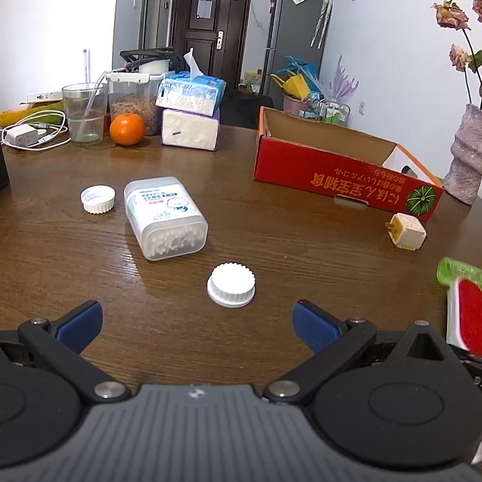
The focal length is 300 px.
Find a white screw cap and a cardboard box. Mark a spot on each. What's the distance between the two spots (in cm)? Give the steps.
White screw cap: pixel (231, 282), depth ≈ 24.1 cm
Cardboard box: pixel (331, 160), depth ≈ 38.6 cm
Offset across the image ≈ 21.5 cm
Depth offset = 38.6 − 24.1 = 14.5 cm
Total distance = √(offset across the image² + depth offset²) = √(21.5² + 14.5²) = 25.9 cm
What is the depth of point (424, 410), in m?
0.041
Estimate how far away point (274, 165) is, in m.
0.413
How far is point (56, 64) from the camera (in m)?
2.301
